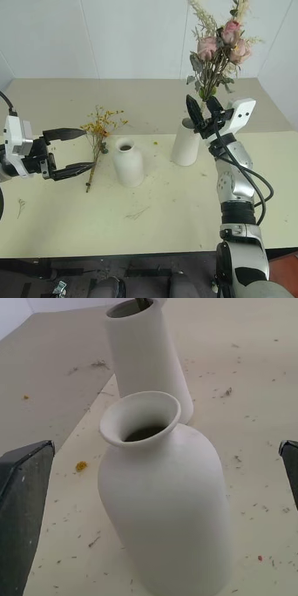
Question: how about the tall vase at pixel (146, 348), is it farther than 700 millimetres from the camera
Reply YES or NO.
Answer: NO

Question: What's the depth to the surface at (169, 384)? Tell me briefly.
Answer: Looks like 358 millimetres.

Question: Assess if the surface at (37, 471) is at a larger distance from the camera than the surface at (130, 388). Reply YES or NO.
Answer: NO

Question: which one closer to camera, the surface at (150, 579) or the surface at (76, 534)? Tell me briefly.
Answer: The nearer one is the surface at (150, 579).

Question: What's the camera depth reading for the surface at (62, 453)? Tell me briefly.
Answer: Roughly 406 millimetres from the viewpoint.

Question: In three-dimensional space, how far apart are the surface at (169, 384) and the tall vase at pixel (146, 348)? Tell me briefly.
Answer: It comes to 50 millimetres.

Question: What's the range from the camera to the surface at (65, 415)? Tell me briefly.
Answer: Estimated at 470 millimetres.

